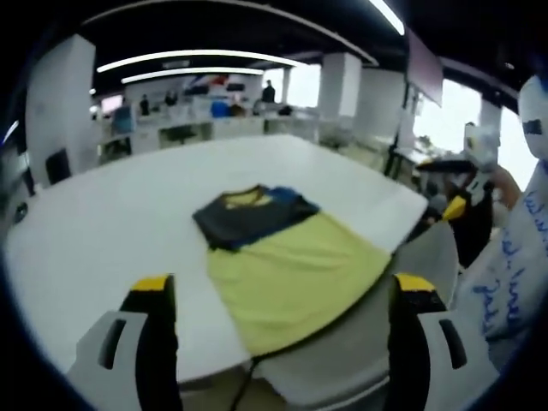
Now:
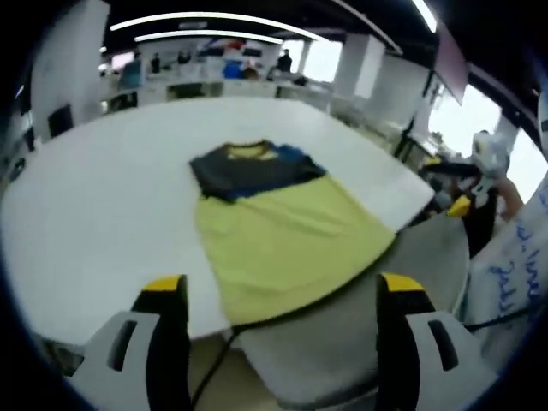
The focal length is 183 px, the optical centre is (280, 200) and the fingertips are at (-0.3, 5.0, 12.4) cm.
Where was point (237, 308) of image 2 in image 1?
[255, 342]
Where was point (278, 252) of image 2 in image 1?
[284, 290]
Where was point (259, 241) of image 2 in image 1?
[265, 283]
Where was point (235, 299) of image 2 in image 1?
[253, 335]
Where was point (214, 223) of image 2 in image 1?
[224, 273]
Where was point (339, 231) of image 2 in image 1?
[337, 264]
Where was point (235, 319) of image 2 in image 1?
[255, 351]
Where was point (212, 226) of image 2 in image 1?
[223, 275]
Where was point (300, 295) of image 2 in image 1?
[310, 324]
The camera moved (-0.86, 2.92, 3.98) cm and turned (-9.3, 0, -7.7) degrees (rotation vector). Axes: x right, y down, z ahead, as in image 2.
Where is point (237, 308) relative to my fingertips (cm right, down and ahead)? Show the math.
In image 1: (255, 342)
Lens distortion: too large to triangulate
Depth ≈ 19.5 cm
Right of the camera ≈ -5.4 cm
Down from the camera ≈ 13.4 cm
Offset = (right, down, depth) - fingertips = (-5.4, 13.4, 19.5) - (-0.3, 5.0, 12.4) = (-5.1, 8.4, 7.1) cm
Is that point where the fingertips would close? no
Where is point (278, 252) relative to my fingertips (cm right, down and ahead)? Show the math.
In image 1: (284, 290)
Lens distortion: small
With the camera's turn undone = (284, 290) rotated by (9.3, 0, 7.7) degrees = (274, 255)
Shift in x = 274 - 278 = -4 px, too small to triangulate
Depth ≈ 27.7 cm
Right of the camera = (x - centre x) · depth / focal length = (278 - 280) · 27.7 / 183 = -0.3 cm
Down from the camera = (y - centre y) · depth / focal length = (252 - 200) · 27.7 / 183 = 7.9 cm
Offset = (right, down, depth) - fingertips = (-0.3, 7.9, 27.7) - (-0.3, 5.0, 12.4) = (0.0, 2.9, 15.3) cm
Is that point where the fingertips would close? no
